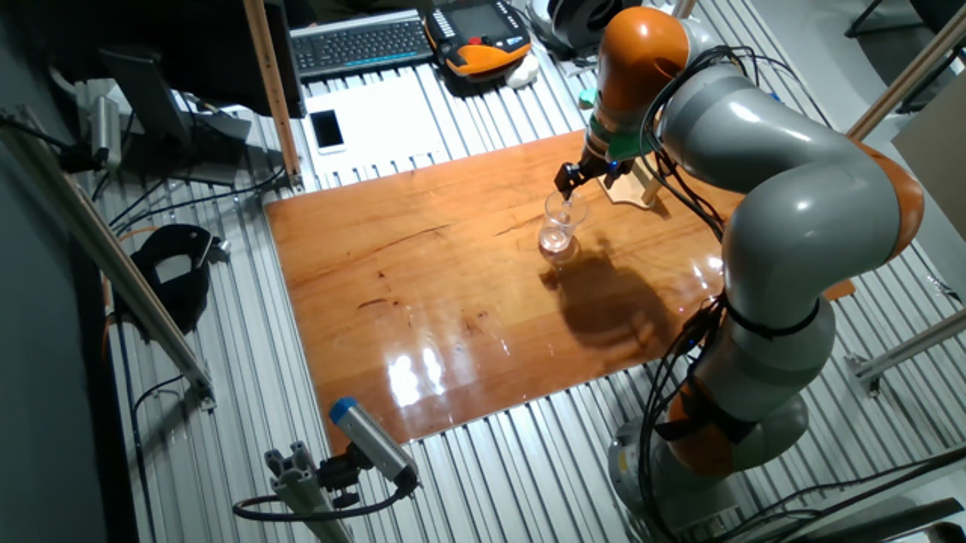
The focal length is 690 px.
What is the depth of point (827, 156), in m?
0.764
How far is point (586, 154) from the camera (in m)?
1.221
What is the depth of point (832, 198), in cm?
70.5
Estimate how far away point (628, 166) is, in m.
1.289
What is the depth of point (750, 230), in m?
0.726
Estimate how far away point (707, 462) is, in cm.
95.6
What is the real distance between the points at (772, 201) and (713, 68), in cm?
24.8
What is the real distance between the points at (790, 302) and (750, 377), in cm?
16.0
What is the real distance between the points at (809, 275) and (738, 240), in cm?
7.9
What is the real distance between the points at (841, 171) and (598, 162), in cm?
51.7
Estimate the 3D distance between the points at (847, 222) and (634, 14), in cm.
43.8
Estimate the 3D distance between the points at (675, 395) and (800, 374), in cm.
18.4
